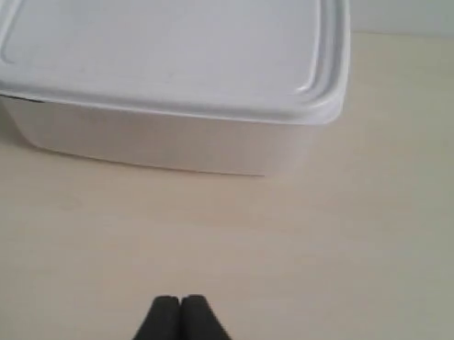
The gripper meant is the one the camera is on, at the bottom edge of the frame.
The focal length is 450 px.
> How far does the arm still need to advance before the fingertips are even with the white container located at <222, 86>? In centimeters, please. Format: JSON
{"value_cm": 13.7}
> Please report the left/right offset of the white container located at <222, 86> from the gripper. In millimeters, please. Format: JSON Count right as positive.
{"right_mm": 24}
